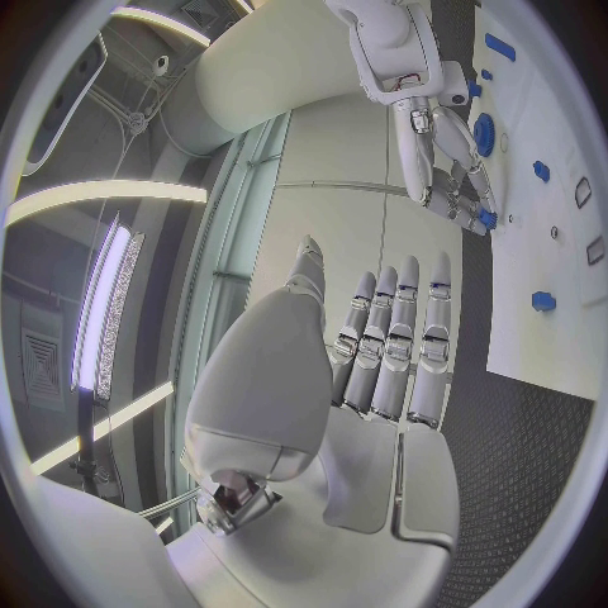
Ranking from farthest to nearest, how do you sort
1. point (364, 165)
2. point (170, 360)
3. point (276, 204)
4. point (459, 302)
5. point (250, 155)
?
point (250, 155) > point (170, 360) > point (276, 204) > point (364, 165) > point (459, 302)

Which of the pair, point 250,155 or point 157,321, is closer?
point 157,321

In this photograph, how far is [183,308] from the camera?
1537 mm

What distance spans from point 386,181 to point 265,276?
0.967 meters

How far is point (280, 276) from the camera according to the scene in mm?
1133

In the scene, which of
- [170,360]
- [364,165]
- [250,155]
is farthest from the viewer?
[250,155]

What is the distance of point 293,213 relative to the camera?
113.9 centimetres

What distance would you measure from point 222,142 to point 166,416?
2.651m

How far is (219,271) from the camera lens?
6.127ft

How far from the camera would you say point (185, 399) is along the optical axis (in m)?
1.711

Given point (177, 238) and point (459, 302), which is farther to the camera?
point (177, 238)

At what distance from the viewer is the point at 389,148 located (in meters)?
0.903

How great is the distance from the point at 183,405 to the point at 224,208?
6.619 ft

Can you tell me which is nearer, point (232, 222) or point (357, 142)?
point (357, 142)

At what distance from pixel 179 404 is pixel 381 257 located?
2426 millimetres

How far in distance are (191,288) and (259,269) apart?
3.298 feet

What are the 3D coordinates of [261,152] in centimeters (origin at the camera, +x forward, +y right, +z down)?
(185.8, -58.9, -163.3)

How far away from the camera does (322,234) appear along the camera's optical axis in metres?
1.046

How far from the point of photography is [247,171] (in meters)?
1.890

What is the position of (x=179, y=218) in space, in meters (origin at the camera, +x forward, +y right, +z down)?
(1.542, -1.455, -0.819)

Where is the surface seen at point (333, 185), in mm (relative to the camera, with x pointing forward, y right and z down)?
(1041, 185, -663)

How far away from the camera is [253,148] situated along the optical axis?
74.10 inches

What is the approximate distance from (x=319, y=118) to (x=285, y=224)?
861mm
